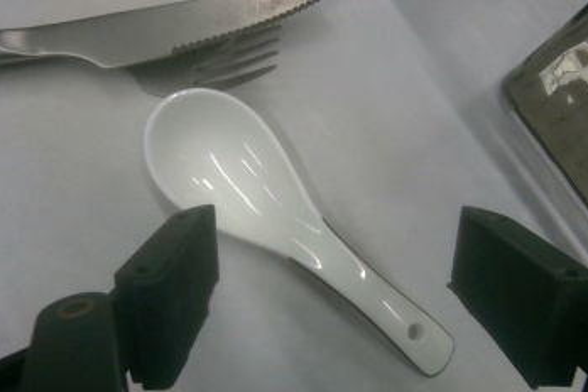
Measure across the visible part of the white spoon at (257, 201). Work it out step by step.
Actual span ≈ 13.2 cm
Edge pixels: (160, 104), (430, 374)
Span in the image = √((430 − 160)² + (374 − 104)²) = 382 px
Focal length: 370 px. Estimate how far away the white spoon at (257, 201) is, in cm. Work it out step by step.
Depth = focal length × actual span / span in the image = 370 × 13.2 / 382 = 12.8 cm
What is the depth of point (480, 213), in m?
0.09
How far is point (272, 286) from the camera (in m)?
0.14
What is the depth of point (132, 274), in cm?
6.5
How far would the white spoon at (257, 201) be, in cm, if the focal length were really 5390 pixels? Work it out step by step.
Depth = focal length × actual span / span in the image = 5390 × 13.2 / 382 = 186.3 cm
